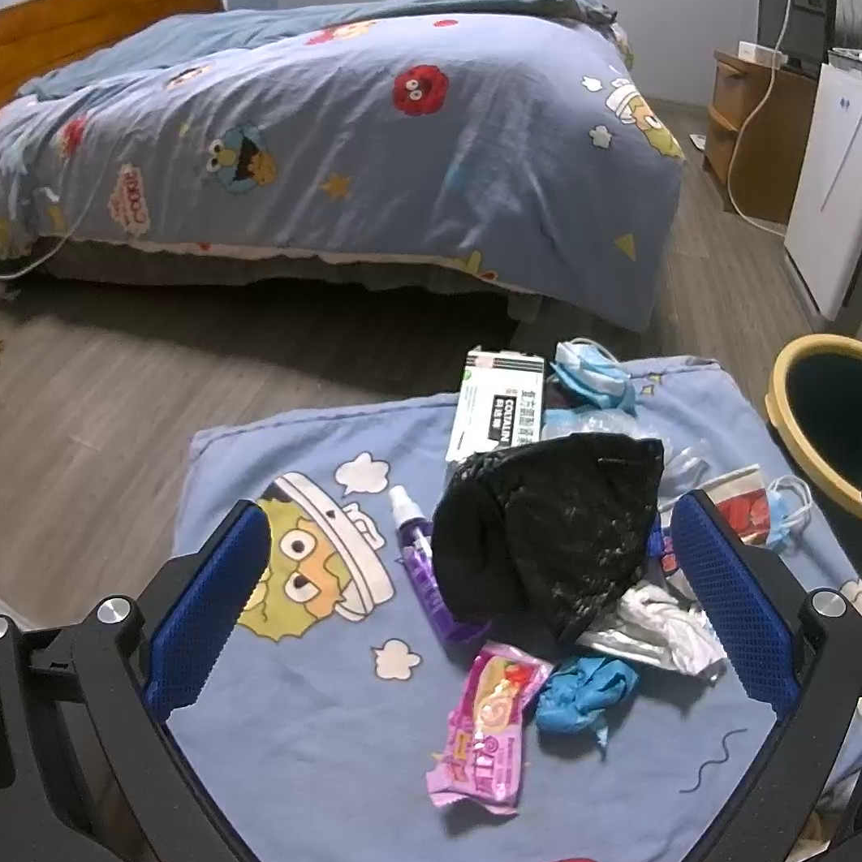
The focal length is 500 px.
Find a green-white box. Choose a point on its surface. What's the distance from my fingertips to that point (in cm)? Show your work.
Where the fingertips would meet: pixel (471, 492), depth ~ 13.1 cm
Green-white box: pixel (497, 407), depth ~ 42.1 cm
Forward = object depth - fingertip depth = 42.1 - 13.1 = 29.0 cm
Right of the fingertips ~ 2.2 cm
Down from the fingertips ~ 0.3 cm
Straight-line distance = sqrt(forward**2 + right**2 + down**2) = sqrt(29.0**2 + 2.2**2 + 0.3**2) = 29.1 cm
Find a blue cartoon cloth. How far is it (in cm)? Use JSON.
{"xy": [311, 736], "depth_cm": 23.5}
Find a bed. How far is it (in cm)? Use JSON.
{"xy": [327, 152], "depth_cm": 66.0}
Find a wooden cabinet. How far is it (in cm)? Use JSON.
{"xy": [757, 144], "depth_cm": 122.5}
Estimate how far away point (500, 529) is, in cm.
27.3
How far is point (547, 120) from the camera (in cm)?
56.9
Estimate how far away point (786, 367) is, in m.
0.43
